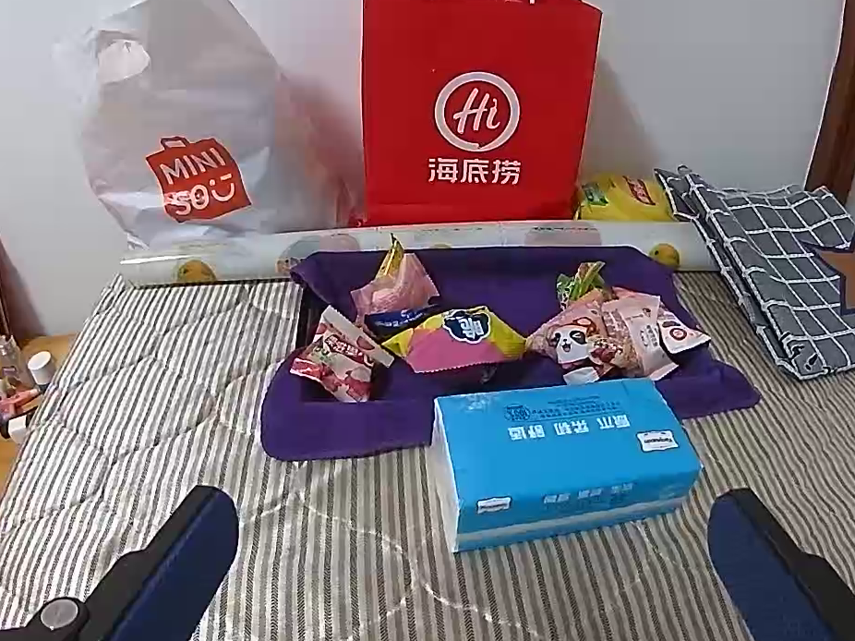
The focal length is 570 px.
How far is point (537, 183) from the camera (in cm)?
59.3
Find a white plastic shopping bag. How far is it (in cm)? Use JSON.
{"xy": [197, 145], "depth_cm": 46.9}
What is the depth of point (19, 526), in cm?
29.5
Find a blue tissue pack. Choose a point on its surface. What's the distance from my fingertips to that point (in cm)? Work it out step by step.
Where the fingertips would meet: pixel (472, 478), depth ≈ 13.1 cm
Blue tissue pack: pixel (556, 457), depth ≈ 32.7 cm
Forward = object depth - fingertip depth = 32.7 - 13.1 = 19.6 cm
Right of the fingertips ≈ 4.9 cm
Down from the fingertips ≈ 4.0 cm
Distance = sqrt(forward^2 + right^2 + down^2) = sqrt(19.6^2 + 4.9^2 + 4.0^2) = 20.6 cm
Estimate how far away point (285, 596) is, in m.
0.30
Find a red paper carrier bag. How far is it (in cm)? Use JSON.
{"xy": [474, 82], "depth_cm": 52.0}
